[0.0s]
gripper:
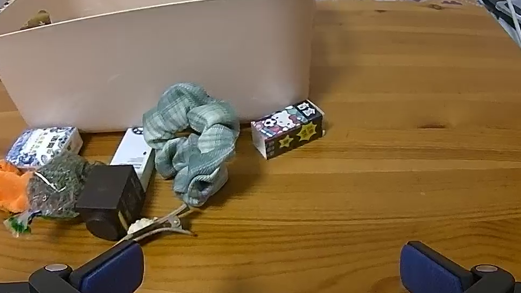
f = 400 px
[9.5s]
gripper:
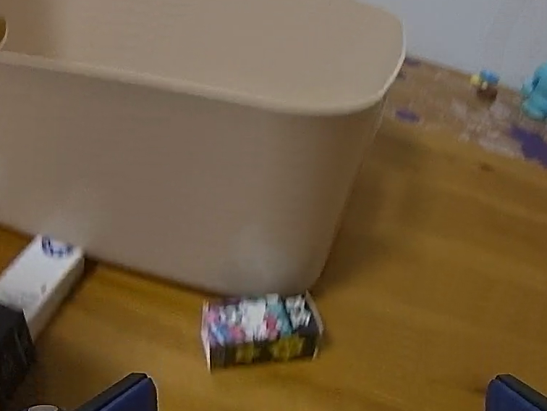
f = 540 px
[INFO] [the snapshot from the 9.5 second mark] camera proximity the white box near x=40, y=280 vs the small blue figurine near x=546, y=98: the white box
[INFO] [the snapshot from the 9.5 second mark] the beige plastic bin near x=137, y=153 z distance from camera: 8.2 inches
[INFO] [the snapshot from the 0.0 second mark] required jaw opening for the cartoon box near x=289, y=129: 1.2 inches
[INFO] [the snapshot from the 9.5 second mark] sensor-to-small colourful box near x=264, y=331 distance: 9.2 inches
